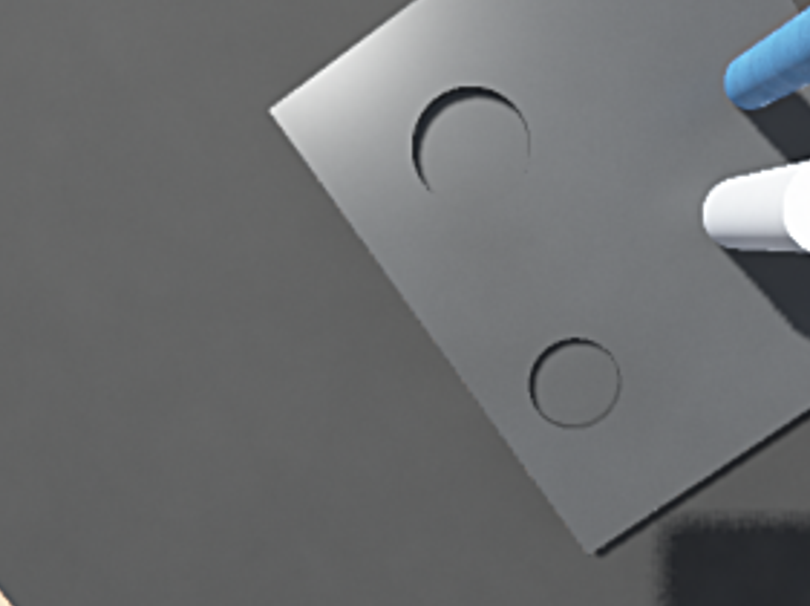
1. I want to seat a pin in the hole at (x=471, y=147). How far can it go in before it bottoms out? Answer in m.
0.005 meters.
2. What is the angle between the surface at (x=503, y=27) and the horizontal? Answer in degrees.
0 deg.
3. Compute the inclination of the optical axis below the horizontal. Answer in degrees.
83 deg.
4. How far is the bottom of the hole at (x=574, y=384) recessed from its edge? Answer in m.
0.005 meters.
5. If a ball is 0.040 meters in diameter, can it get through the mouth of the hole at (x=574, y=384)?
No.
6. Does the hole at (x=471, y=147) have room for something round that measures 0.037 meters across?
No.
